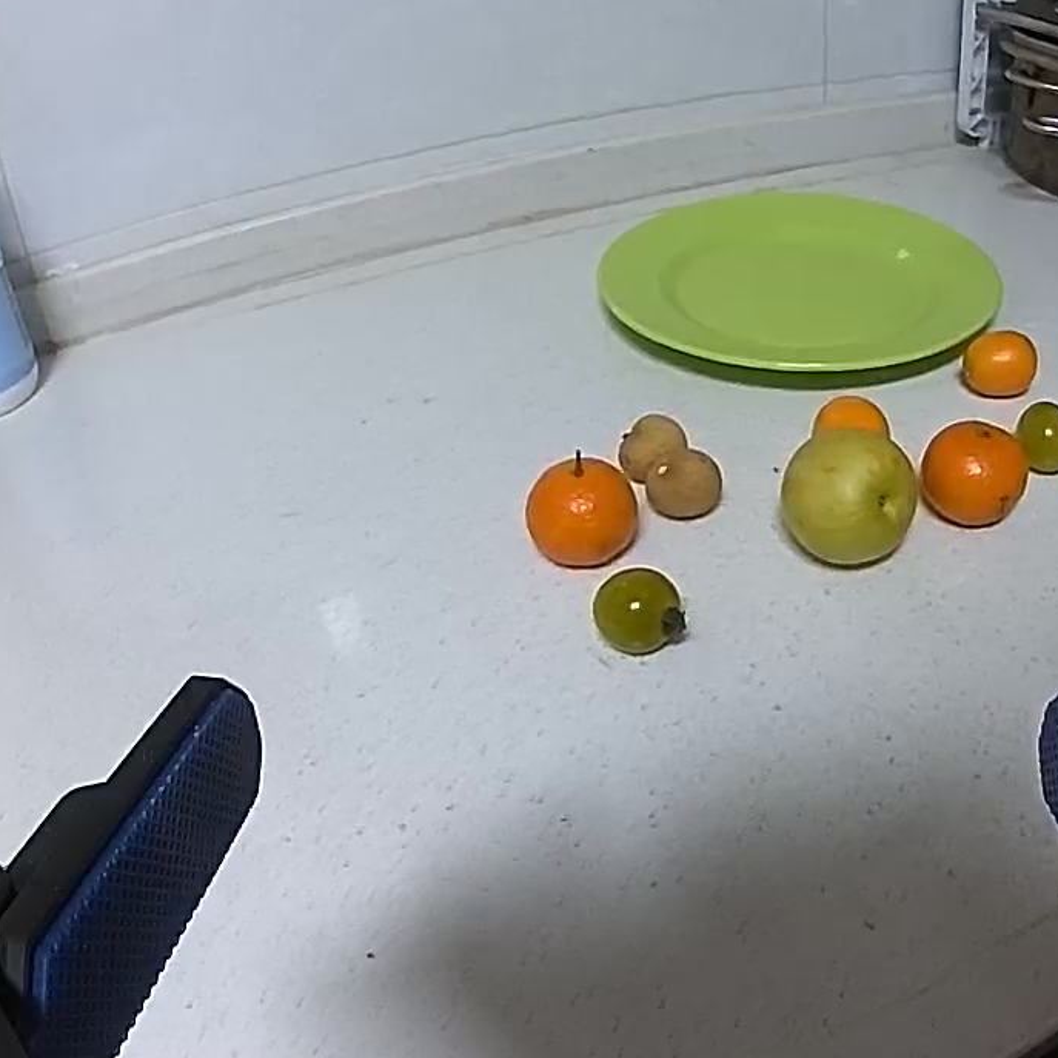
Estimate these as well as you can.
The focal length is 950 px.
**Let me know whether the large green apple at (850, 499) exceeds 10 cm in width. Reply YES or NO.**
NO

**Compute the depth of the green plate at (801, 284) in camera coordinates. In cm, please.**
Approximately 52.6 cm.

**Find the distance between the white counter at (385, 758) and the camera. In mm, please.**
Close to 279 mm.

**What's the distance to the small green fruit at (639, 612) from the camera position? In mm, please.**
About 304 mm.

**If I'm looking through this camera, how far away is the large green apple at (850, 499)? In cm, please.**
It's 32.0 cm away.

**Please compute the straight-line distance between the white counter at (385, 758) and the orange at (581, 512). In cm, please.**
Just about 11.1 cm.

